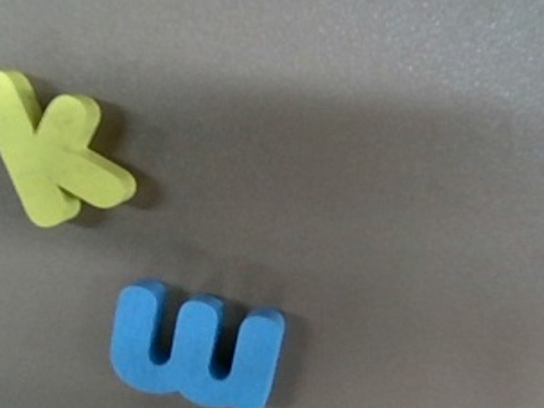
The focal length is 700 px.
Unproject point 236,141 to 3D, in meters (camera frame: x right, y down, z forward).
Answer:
(-0.007, -0.013, 0.153)

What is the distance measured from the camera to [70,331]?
166 mm

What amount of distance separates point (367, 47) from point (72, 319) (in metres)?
0.09

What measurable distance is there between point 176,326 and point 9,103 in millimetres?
57

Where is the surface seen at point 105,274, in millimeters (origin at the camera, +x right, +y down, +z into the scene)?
(-37, 16, 162)

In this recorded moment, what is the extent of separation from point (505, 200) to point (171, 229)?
7.3 centimetres

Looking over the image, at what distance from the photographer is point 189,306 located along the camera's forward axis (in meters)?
0.15

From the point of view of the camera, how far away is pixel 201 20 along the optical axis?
15.1 cm

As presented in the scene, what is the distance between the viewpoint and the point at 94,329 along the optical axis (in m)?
0.17

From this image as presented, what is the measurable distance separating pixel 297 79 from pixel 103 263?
0.195ft

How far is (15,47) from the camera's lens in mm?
158

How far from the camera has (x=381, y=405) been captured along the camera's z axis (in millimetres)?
156

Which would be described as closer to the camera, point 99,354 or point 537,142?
point 537,142

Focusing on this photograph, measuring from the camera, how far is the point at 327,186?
0.494 ft

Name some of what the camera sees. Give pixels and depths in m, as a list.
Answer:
- blue letter (196,347): 0.153 m

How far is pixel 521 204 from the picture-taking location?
0.14m
